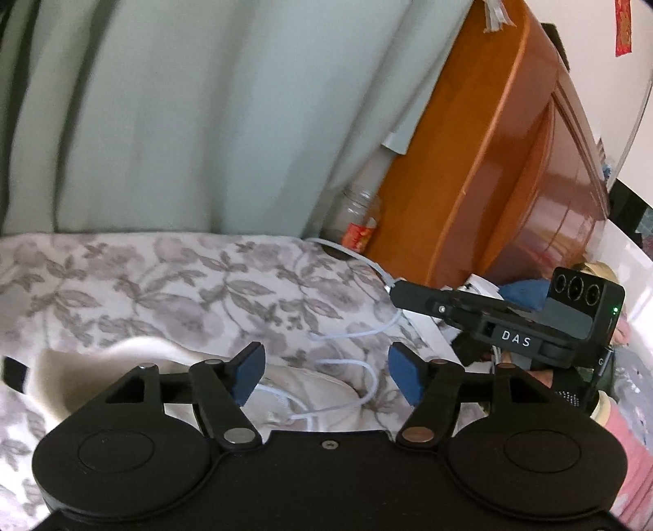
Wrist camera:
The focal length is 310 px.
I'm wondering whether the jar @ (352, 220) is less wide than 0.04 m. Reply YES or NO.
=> NO
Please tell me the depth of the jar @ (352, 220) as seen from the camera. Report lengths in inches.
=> 18.5 in
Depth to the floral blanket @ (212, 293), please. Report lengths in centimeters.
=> 33.3 cm
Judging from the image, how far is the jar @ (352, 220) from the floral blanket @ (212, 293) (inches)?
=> 9.6 in
